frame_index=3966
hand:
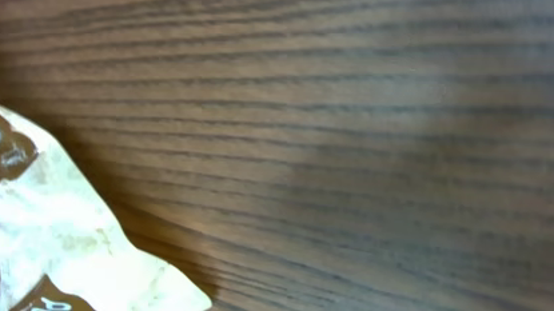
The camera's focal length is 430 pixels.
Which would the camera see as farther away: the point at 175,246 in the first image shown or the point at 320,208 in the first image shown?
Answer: point at 175,246 in the first image shown
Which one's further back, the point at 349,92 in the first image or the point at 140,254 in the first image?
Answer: point at 140,254 in the first image
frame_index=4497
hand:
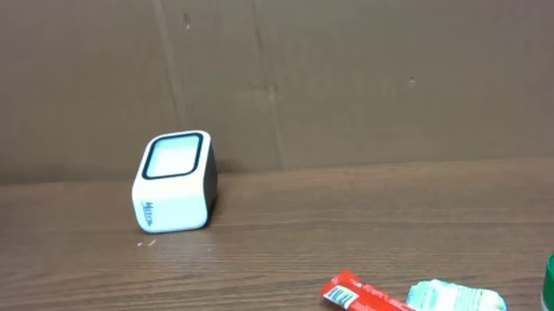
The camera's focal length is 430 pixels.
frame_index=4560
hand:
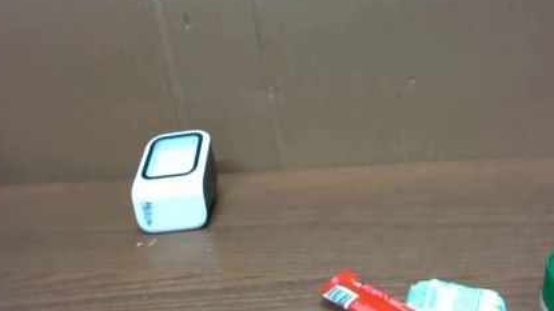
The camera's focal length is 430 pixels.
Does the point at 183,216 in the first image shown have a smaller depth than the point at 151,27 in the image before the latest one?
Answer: Yes.
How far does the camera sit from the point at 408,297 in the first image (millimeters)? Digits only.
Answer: 159
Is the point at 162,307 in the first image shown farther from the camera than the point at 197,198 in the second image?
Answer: No.
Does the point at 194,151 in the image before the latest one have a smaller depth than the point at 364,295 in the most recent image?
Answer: No.
